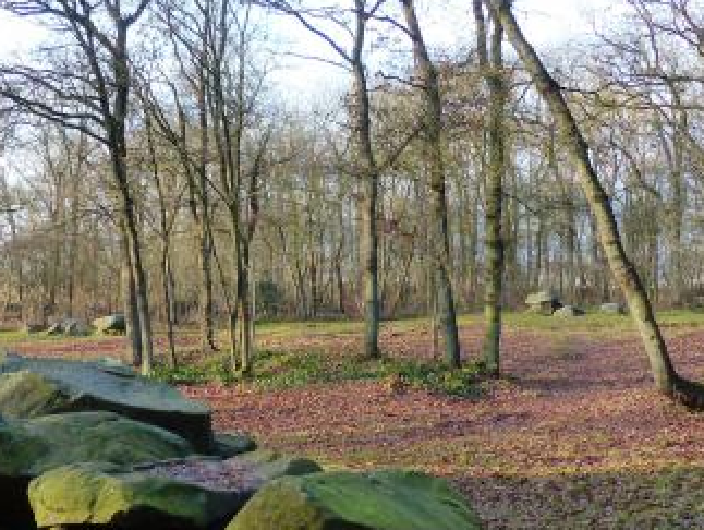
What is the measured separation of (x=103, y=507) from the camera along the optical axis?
640cm

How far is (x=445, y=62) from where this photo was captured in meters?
19.9

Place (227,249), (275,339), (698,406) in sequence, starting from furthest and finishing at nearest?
(227,249)
(275,339)
(698,406)

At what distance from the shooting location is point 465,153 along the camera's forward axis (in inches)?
907

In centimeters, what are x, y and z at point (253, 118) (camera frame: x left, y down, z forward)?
(339, -497, 3074)

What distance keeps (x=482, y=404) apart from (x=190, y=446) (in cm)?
999

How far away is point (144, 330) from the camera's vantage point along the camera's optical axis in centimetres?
2137

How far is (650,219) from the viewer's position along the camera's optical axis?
1665 inches

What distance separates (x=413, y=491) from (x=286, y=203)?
40.1 m

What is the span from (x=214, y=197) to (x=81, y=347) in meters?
9.31

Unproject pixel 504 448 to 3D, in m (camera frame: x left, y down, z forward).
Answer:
(-2.22, 2.70, 13.24)

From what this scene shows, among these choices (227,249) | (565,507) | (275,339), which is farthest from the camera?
(227,249)

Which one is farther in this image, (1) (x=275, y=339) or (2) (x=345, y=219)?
(2) (x=345, y=219)

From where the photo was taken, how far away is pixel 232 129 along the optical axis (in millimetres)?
26644

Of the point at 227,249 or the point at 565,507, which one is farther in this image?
the point at 227,249

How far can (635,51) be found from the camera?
20.3m

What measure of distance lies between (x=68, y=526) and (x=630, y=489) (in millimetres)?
6218

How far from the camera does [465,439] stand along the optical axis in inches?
565

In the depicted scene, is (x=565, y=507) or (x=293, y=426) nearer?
(x=565, y=507)

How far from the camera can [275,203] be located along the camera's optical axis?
152 feet

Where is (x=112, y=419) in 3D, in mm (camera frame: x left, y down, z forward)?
(2370, 1529, 8625)

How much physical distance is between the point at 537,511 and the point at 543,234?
39265 mm

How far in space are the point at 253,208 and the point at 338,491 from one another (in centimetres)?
1956
